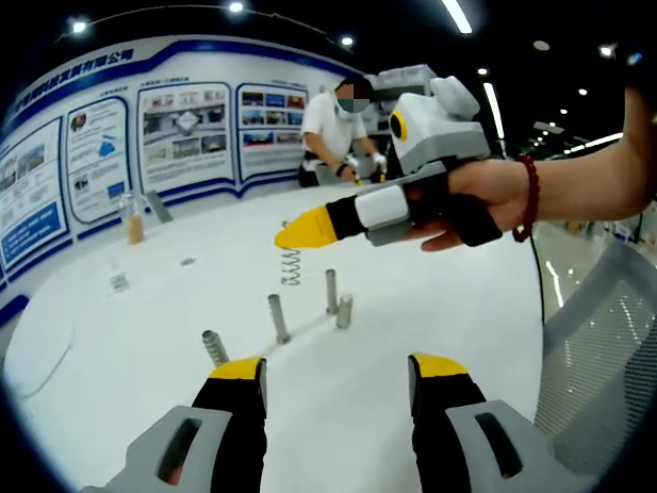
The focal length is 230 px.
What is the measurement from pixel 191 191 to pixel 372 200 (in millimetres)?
2196

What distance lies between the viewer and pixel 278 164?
2439mm

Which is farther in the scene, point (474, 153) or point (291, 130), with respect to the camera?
point (291, 130)

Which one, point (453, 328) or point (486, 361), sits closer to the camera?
point (486, 361)

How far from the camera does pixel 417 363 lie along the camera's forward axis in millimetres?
86

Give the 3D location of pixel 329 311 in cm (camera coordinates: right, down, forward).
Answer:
(0.1, 8.0, 27.0)

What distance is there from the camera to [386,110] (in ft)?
10.280

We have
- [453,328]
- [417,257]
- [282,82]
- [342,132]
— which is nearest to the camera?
[453,328]

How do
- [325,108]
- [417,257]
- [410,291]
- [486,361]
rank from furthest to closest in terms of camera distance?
[325,108]
[417,257]
[410,291]
[486,361]

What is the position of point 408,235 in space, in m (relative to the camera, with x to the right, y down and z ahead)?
(0.067, -0.009, 0.181)

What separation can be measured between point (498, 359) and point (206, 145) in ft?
7.753

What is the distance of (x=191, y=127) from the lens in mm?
1596

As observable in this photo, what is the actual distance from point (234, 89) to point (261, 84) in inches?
12.95

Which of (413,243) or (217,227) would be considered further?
(217,227)

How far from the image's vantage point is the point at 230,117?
6.049 ft

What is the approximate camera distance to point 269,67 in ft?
6.247

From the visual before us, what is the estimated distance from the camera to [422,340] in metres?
0.215

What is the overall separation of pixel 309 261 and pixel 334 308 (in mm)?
156

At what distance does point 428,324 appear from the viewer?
0.237m

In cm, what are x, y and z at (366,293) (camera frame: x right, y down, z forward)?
(5.3, 6.5, 30.7)

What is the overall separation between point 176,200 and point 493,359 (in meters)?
2.294

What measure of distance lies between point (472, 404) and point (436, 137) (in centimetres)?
15.2

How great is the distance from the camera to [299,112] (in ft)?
7.883
